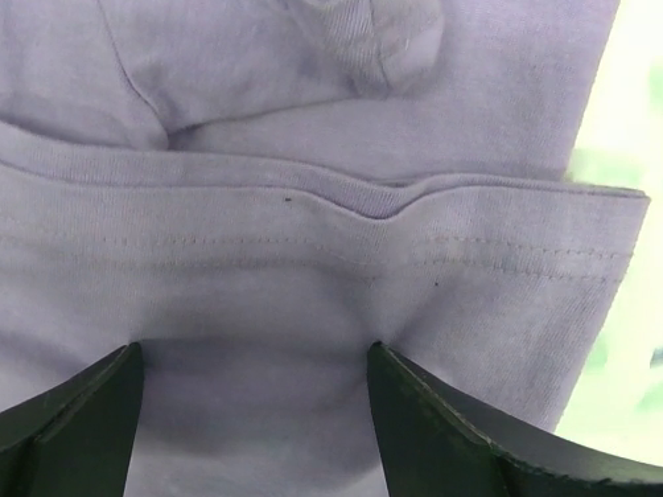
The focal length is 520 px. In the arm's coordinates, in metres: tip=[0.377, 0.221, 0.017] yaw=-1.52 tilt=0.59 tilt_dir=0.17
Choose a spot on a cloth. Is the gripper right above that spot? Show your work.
Cloth: at (5, 109)
Spot straight below the gripper: (254, 358)
Error right in the image: about -0.064 m
Error up in the image: about 0.068 m
Image right, in the arm's axes = (cos(yaw), sin(yaw)) = (cos(-1.52), sin(-1.52)) = (0.051, -0.999)
Image up, in the arm's axes = (-sin(yaw), cos(yaw)) = (0.999, 0.051)
Move = error right * image right + error up * image up = -0.064 * (0.051, -0.999) + 0.068 * (0.999, 0.051) = (0.065, 0.067) m
Target = tip + move = (0.377, 0.221) + (0.065, 0.067) = (0.442, 0.288) m
Length of the move = sqrt(0.065^2 + 0.067^2) = 0.093 m
Lined up (within 0.02 m)? 0.093 >= 0.02, so no
